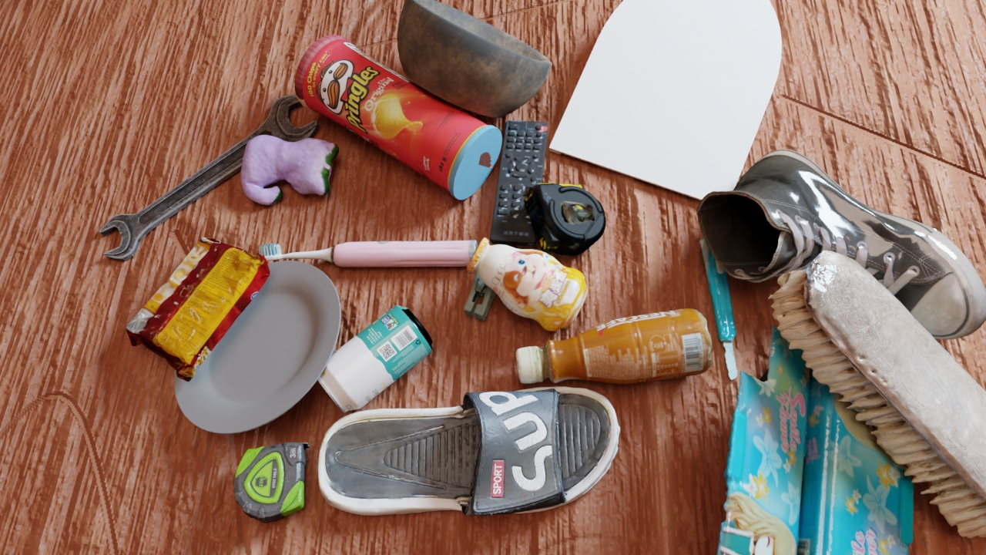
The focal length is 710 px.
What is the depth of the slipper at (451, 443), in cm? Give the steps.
Edges: (318, 466), (618, 443)
Physical size across the view ≈ 25.5 cm
Size in the image = √((618 − 318)² + (466 − 443)²) = 301 px
Depth = focal length × physical size / size in the image = 710 × 25.5 / 301 = 60.1 cm
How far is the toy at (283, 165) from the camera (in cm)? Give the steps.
Edges: (240, 170), (332, 170)
Physical size across the view ≈ 9.7 cm
Size in the image = 332 − 240 = 92 px
Depth = focal length × physical size / size in the image = 710 × 9.7 / 92 = 74.9 cm
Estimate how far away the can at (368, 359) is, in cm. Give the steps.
Edges: (328, 395), (420, 322)
Physical size across the view ≈ 10.7 cm
Size in the image = √((420 − 328)² + (395 − 322)²) = 117 px
Depth = focal length × physical size / size in the image = 710 × 10.7 / 117 = 64.9 cm
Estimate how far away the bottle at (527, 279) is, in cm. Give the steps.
Edges: (473, 253), (580, 310)
Physical size across the view ≈ 11.2 cm
Size in the image = √((580 − 473)² + (310 − 253)²) = 121 px
Depth = focal length × physical size / size in the image = 710 × 11.2 / 121 = 65.7 cm
